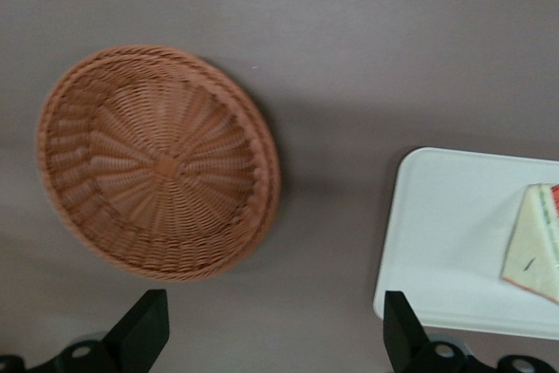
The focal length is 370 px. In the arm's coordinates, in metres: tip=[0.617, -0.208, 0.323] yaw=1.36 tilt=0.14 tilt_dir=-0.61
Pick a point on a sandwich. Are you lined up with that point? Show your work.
Sandwich: at (550, 243)
Going straight down, the gripper lands at: (309, 144)
Gap right in the image ≈ 0.290 m
Gap up in the image ≈ -0.109 m
Image right, in the arm's axes = (cos(yaw), sin(yaw)) = (cos(1.36), sin(1.36)) = (0.209, 0.978)
Image up, in the arm's axes = (-sin(yaw), cos(yaw)) = (-0.978, 0.209)
Move = gap right × image right + gap up × image up = 0.290 × (0.209, 0.978) + (-0.109) × (-0.978, 0.209) = (0.167, 0.261) m
New position = tip + move = (0.617, -0.208) + (0.167, 0.261) = (0.784, 0.053) m
Distance to move = √(0.167² + 0.261²) = 0.310 m
Lined up (within 0.02 m)? 0.310 ≥ 0.02, so no
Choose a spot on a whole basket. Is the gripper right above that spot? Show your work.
Whole basket: at (157, 174)
Going straight down, the gripper lands at: (309, 144)
Gap right in the image ≈ -0.198 m
Gap up in the image ≈ -0.035 m
Image right, in the arm's axes = (cos(yaw), sin(yaw)) = (cos(1.36), sin(1.36)) = (0.209, 0.978)
Image up, in the arm's axes = (-sin(yaw), cos(yaw)) = (-0.978, 0.209)
Move = gap right × image right + gap up × image up = -0.198 × (0.209, 0.978) + (-0.035) × (-0.978, 0.209) = (-0.007, -0.201) m
New position = tip + move = (0.617, -0.208) + (-0.007, -0.201) = (0.610, -0.409) m
Distance to move = √((-0.007)² + (-0.201)²) = 0.201 m
Lined up (within 0.02 m)? 0.201 ≥ 0.02, so no
